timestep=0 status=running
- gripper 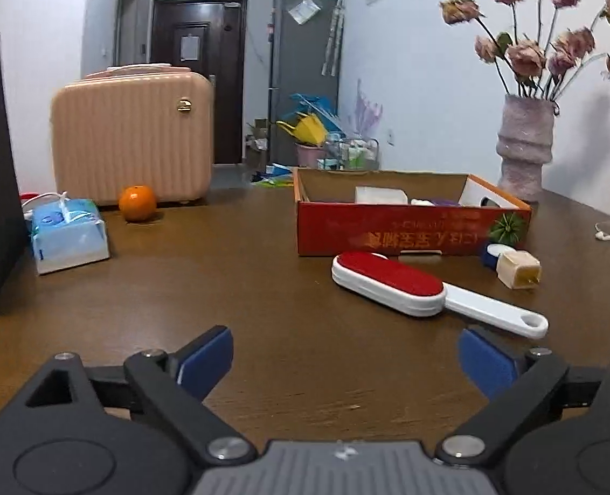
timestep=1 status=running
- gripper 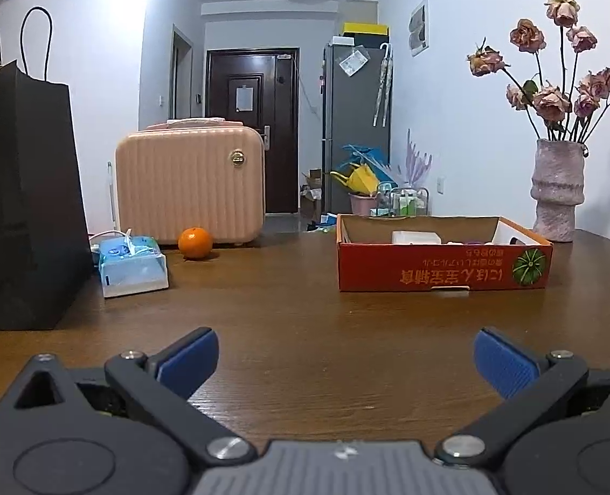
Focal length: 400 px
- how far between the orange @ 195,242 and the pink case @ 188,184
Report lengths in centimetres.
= 12.7
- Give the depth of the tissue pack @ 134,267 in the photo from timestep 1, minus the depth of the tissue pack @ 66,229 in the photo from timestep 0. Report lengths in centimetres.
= 10.9
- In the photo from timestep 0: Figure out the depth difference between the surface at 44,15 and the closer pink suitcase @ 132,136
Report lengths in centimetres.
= 144.8
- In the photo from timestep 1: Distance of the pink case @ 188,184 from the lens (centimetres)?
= 76.3
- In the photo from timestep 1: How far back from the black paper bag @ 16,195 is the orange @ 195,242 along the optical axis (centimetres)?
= 33.2
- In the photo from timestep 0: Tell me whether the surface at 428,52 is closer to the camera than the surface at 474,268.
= No
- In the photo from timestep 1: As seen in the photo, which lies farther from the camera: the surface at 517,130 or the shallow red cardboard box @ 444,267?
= surface at 517,130
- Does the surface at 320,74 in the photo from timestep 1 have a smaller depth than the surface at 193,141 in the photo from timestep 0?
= No
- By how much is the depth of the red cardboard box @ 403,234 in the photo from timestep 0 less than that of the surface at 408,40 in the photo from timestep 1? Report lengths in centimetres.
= 211.0
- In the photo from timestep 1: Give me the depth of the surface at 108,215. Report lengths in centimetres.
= 289.0
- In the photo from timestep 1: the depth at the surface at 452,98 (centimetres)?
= 193.2
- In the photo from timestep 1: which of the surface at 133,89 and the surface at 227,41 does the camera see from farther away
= surface at 227,41
